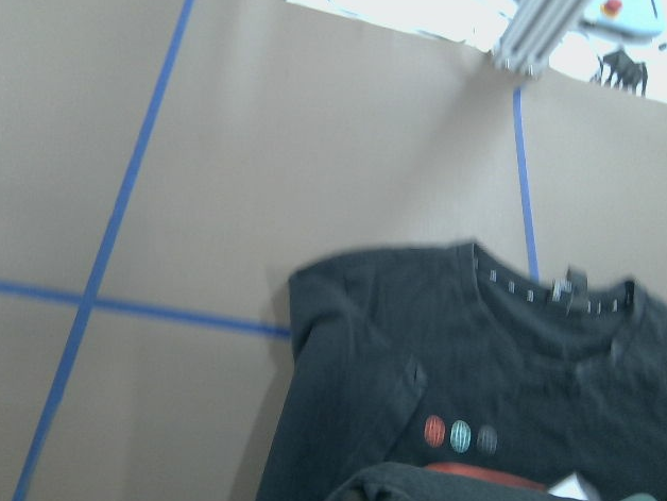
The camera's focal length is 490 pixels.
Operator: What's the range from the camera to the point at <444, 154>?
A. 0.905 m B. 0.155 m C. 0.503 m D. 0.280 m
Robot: C
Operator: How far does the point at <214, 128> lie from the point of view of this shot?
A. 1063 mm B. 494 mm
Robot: B
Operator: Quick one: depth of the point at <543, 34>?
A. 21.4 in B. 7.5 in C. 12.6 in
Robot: A
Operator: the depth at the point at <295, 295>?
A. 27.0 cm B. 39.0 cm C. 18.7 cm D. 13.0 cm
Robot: B
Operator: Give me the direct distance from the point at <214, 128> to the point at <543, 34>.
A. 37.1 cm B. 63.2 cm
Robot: A
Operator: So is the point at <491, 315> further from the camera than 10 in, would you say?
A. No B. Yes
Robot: B
